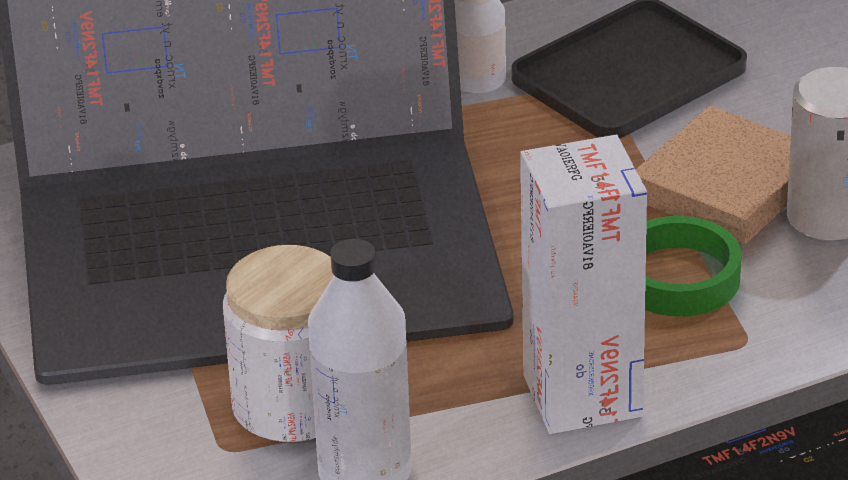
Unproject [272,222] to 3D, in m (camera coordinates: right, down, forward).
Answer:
(-0.117, -0.014, 2.322)

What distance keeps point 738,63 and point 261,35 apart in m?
0.408

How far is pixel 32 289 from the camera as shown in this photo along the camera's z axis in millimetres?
2265

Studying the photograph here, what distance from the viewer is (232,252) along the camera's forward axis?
2294 mm

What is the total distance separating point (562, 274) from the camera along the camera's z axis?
2.048 meters

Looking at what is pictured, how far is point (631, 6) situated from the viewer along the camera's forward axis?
2.554 metres

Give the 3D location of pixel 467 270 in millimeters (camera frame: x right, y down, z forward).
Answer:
(33, 23, 2267)

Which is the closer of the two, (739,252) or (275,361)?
(275,361)

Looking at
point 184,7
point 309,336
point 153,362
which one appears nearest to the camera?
point 309,336

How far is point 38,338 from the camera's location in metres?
2.218

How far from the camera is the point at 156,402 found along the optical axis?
7.133ft

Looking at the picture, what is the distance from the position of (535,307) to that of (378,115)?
34.0 cm

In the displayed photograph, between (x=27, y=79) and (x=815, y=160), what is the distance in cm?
61.2

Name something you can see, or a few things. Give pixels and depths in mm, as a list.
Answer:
- laptop (234, 167): 2383 mm
- tray (628, 68): 2494 mm

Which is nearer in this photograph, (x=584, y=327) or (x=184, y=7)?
(x=584, y=327)

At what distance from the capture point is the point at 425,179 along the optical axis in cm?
236.2

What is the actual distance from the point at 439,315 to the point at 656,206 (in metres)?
0.220

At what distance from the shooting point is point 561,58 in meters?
2.509
